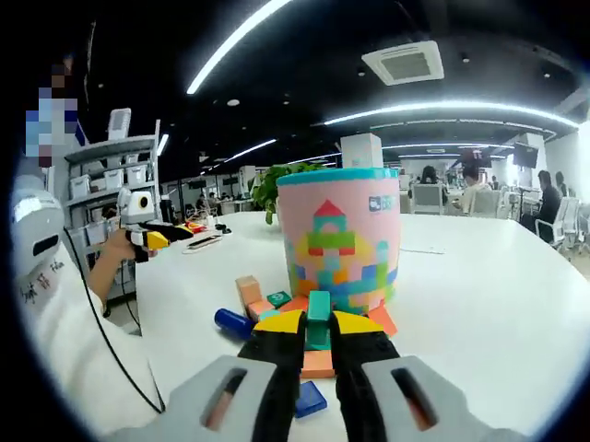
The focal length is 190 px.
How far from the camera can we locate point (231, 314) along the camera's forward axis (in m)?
0.228

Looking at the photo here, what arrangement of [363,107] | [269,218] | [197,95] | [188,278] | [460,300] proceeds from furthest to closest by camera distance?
[363,107], [197,95], [269,218], [188,278], [460,300]

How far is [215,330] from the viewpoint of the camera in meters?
0.231

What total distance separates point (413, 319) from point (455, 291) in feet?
0.380

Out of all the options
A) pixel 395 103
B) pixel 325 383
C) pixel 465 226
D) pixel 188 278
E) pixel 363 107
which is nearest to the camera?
pixel 325 383

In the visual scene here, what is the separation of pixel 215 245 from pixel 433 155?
255.82 inches

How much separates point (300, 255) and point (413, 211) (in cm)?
274.2

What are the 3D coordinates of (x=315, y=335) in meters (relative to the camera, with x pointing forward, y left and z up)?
(0.115, -0.003, -0.074)

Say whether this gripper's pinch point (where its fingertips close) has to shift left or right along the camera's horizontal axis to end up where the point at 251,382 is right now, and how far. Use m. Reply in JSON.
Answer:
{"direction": "left", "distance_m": 0.030}

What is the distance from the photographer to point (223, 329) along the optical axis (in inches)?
8.87

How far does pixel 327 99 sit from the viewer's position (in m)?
3.160

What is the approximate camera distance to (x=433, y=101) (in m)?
2.622

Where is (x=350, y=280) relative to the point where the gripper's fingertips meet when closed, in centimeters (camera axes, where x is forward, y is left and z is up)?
(11.9, -4.2, -1.9)

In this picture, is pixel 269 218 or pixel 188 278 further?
pixel 269 218

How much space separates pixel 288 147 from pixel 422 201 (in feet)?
14.899

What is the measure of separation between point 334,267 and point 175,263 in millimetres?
549

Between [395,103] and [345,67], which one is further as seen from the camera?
[395,103]

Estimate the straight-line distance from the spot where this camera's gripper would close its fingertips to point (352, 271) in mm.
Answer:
124

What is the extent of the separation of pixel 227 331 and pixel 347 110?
14.500 ft

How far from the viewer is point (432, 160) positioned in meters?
5.049

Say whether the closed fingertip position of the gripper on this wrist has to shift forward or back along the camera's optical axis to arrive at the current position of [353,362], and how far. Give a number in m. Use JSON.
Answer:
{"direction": "back", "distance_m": 0.068}

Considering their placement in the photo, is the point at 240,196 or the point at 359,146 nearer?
the point at 359,146

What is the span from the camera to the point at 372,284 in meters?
0.250

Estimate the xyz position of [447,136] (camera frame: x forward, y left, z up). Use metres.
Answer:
(4.580, -4.364, 2.823)

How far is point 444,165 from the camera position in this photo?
487.3 cm

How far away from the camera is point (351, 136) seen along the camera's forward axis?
5.575 meters

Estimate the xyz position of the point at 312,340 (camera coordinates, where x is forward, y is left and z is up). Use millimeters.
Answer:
(116, -1, -79)
